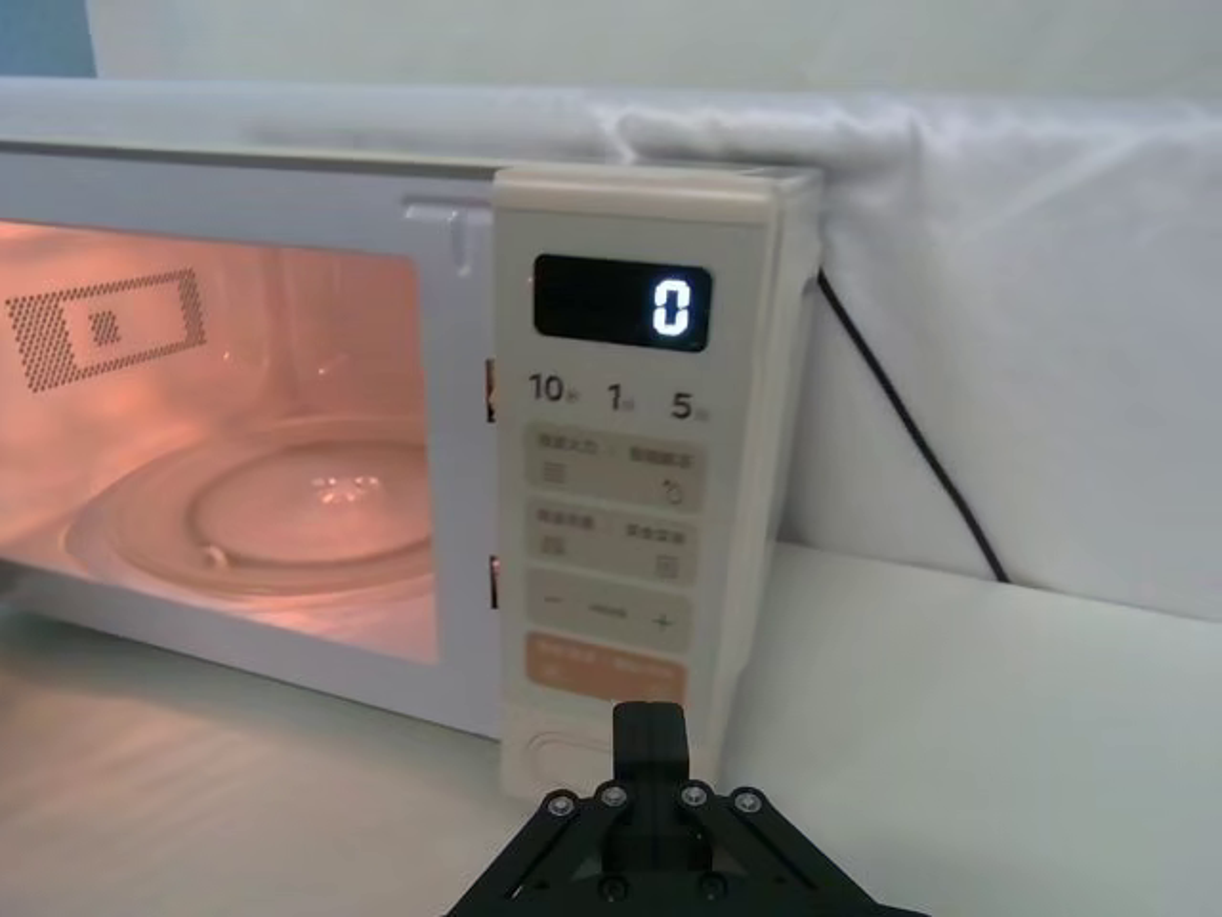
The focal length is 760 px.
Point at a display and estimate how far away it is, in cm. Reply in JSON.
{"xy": [634, 304], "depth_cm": 21.5}
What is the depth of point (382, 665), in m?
0.33
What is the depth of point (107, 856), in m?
0.29
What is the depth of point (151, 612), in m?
0.38
